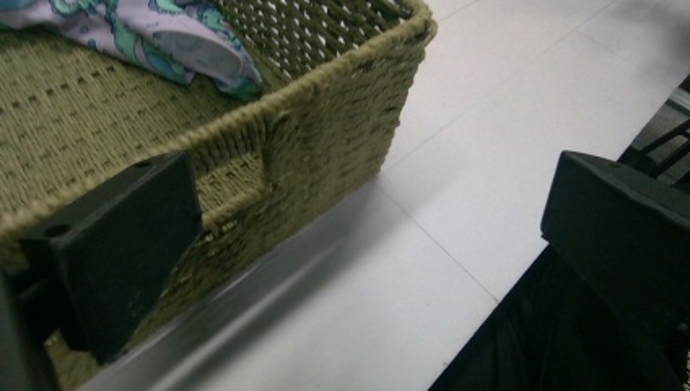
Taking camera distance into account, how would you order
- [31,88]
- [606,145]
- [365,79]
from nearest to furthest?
1. [365,79]
2. [31,88]
3. [606,145]

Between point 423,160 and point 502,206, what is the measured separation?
6.2 cm

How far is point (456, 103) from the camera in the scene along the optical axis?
28.9 centimetres

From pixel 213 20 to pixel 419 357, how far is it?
0.277 m

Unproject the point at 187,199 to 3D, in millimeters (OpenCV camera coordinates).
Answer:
(-37, 1, 82)

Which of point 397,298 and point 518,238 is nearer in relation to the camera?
point 397,298

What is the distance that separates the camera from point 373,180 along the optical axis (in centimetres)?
24.1

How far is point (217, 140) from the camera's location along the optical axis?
105 mm

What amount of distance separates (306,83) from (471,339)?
0.162 m

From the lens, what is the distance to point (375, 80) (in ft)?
0.468

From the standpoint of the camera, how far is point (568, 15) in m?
0.381

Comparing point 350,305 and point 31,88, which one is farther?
point 31,88

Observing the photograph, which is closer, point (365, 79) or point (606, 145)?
point (365, 79)

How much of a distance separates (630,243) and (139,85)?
289 millimetres

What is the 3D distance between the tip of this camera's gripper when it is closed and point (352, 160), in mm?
88

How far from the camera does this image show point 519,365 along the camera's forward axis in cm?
19.2

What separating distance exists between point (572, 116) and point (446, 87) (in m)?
0.110

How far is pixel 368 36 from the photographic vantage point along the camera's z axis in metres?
0.175

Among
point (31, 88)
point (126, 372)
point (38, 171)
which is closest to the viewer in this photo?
point (126, 372)

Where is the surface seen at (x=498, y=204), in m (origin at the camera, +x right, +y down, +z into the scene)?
(0.106, 0.006, 0.243)

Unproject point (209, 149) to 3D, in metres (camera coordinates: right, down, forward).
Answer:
(-0.041, -0.014, 0.105)

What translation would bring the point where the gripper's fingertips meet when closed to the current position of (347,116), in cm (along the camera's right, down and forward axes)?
(-0.4, -3.0, 4.5)

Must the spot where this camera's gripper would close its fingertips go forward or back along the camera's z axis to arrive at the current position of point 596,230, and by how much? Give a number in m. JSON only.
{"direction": "back", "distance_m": 0.033}

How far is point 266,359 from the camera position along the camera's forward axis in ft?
0.587

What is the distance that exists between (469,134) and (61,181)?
0.276 meters

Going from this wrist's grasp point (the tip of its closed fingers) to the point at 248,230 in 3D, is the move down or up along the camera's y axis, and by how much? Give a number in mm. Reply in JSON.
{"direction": "down", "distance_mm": 21}

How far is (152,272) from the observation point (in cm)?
7.2
